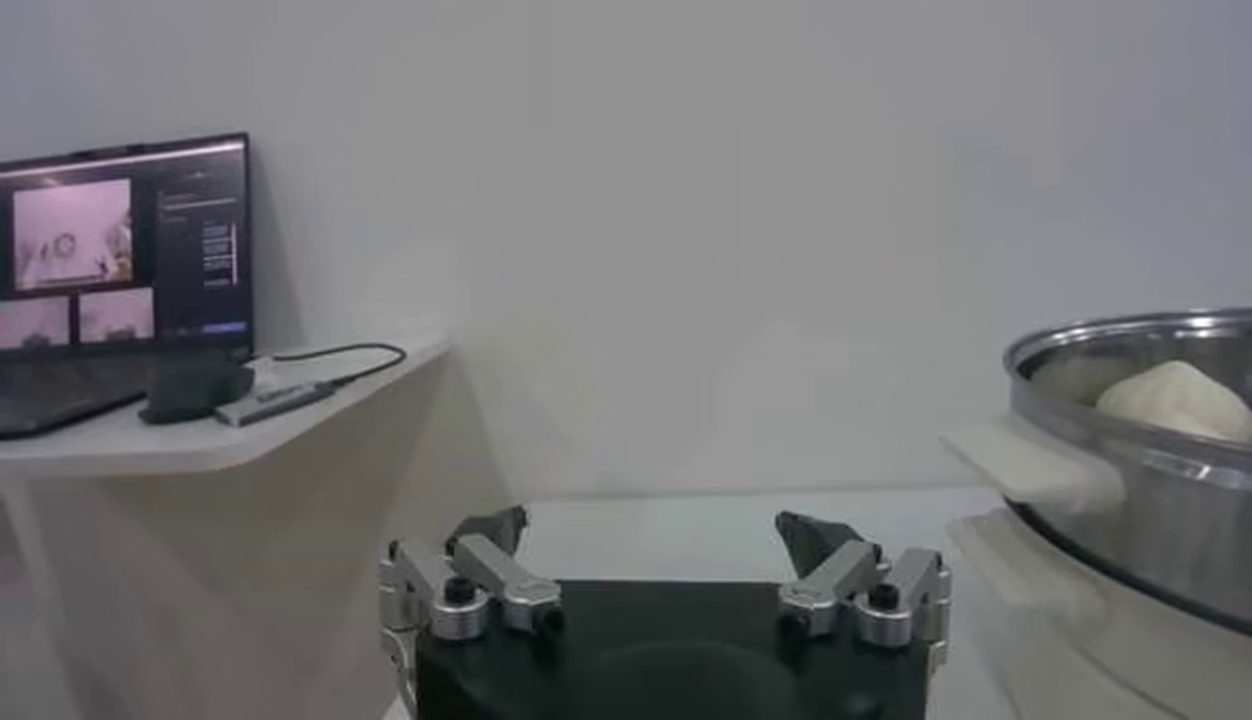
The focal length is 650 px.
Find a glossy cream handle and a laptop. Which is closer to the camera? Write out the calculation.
Glossy cream handle: pixel (1045, 474), depth ≈ 28.5 cm
Laptop: pixel (124, 218), depth ≈ 73.7 cm
Compare the depths: 28.5 < 73.7
Closer: glossy cream handle
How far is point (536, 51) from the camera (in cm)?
67.2
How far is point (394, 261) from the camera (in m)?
0.737
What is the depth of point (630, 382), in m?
0.722
